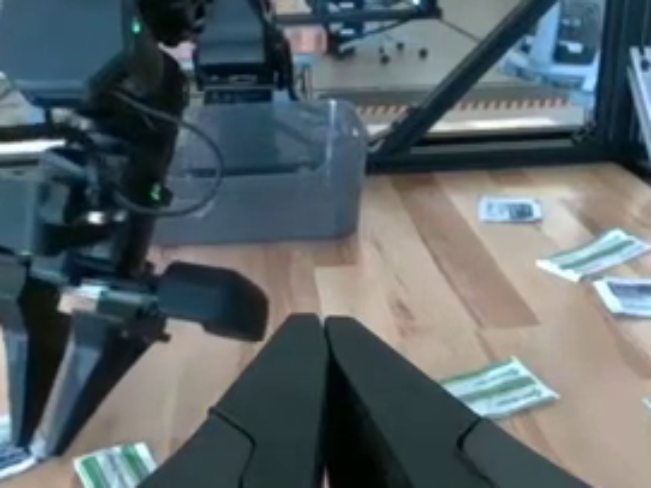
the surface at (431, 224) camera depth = 65.8 cm
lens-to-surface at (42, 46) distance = 31.9 cm
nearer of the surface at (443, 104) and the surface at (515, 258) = The surface at (515, 258)
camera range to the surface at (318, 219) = 62.5 cm
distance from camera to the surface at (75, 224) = 36.4 cm
